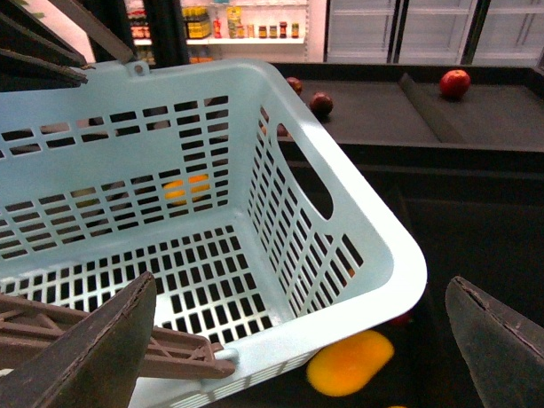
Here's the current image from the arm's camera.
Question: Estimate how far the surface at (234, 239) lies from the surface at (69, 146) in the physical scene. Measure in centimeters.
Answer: A string stretched from the surface at (69, 146) to the surface at (234, 239) would measure 20.3 centimeters.

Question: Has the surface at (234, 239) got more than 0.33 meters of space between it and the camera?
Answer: Yep

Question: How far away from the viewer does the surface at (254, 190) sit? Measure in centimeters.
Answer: Relative to the camera, the surface at (254, 190) sits at a depth of 39.9 centimeters.

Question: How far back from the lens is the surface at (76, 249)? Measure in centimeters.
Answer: The camera sees the surface at (76, 249) at a depth of 39.7 centimeters.

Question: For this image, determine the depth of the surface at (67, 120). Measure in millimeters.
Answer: The distance between the lens and the surface at (67, 120) is 311 millimeters.

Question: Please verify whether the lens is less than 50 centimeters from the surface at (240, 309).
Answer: Yep

